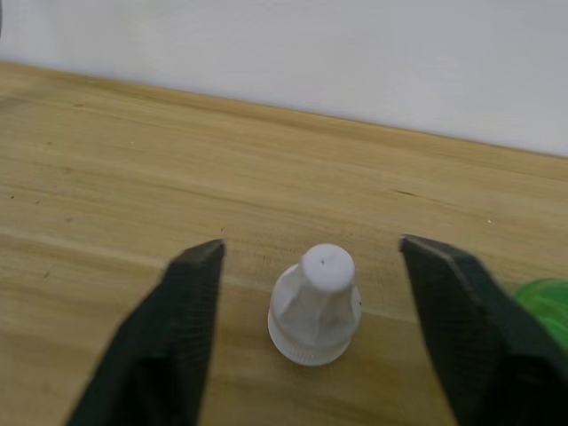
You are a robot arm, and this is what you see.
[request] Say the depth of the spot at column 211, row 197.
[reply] about 173 millimetres
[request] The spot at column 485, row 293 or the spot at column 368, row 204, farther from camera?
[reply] the spot at column 368, row 204
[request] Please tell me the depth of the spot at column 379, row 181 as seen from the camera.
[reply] about 193 millimetres
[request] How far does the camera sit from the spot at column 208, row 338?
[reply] about 80 millimetres
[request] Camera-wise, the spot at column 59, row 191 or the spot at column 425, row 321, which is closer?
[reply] the spot at column 425, row 321
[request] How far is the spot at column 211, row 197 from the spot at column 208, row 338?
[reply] about 102 millimetres
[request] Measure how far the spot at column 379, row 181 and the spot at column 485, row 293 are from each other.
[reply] about 130 millimetres
